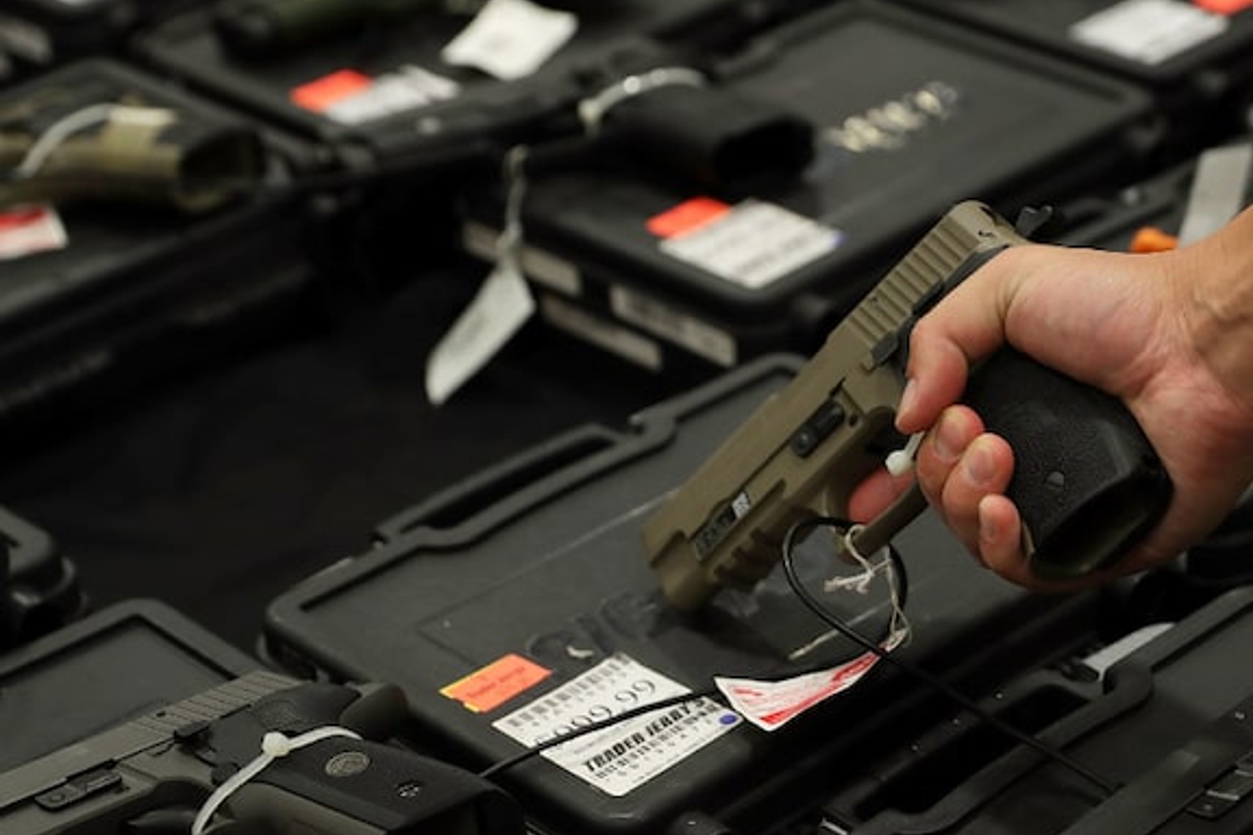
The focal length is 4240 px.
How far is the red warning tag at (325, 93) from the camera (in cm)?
203.7
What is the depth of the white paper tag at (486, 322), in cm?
190.5
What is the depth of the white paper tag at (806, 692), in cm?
154.6
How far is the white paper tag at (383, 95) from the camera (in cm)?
202.9
